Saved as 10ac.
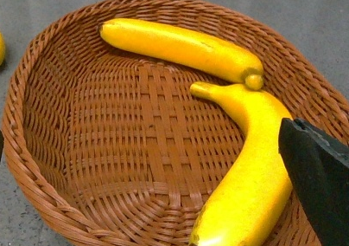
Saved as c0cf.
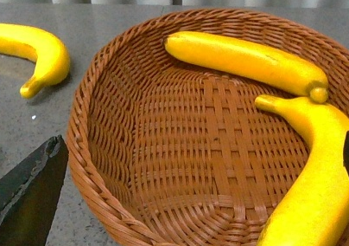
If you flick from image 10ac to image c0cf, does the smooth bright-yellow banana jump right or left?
right
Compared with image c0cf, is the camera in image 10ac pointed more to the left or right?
right
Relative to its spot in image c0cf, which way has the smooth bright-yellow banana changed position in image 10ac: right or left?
left
